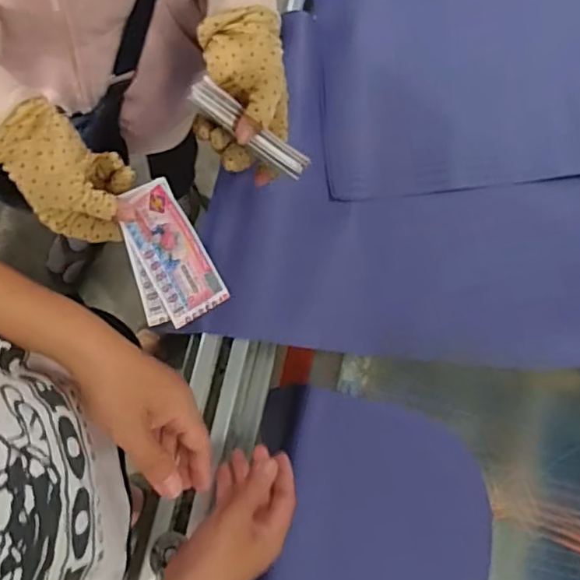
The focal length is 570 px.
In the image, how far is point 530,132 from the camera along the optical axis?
0.742 metres

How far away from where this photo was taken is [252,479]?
1.674 ft

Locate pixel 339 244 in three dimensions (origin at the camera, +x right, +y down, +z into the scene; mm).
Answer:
(56, -56, 681)

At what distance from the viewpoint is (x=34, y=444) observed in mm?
352

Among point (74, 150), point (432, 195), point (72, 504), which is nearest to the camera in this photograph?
point (72, 504)

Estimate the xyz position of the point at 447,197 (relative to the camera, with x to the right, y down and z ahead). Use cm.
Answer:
(18.8, -11.5, 70.9)

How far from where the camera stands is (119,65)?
587 mm

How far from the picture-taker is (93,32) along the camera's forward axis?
1.740 ft

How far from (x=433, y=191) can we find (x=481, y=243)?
8.5 cm

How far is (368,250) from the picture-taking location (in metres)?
0.684

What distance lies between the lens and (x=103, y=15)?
518 mm

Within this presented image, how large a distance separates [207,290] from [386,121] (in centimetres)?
36.4

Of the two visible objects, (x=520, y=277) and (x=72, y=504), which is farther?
(x=520, y=277)

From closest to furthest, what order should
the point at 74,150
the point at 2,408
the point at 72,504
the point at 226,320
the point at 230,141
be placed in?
the point at 2,408 → the point at 72,504 → the point at 74,150 → the point at 230,141 → the point at 226,320

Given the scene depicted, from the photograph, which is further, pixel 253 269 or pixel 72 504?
pixel 253 269

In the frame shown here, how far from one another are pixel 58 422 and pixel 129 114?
437 mm

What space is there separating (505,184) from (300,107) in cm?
26.9

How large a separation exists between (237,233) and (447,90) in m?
0.337

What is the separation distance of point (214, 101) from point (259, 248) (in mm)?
202

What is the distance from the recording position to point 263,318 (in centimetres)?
63.8

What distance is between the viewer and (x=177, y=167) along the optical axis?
1257mm

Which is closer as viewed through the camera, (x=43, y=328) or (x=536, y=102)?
(x=43, y=328)

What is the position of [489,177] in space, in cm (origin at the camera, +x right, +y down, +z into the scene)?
(24.3, -14.2, 72.1)
